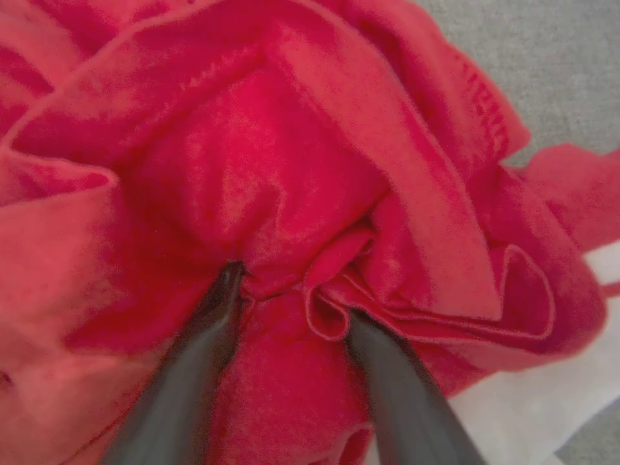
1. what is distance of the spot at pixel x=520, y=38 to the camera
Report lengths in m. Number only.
0.134
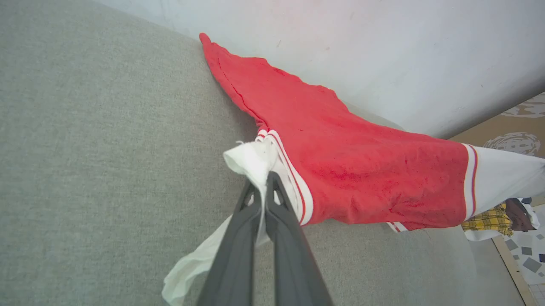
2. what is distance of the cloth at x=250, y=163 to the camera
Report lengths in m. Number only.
0.096
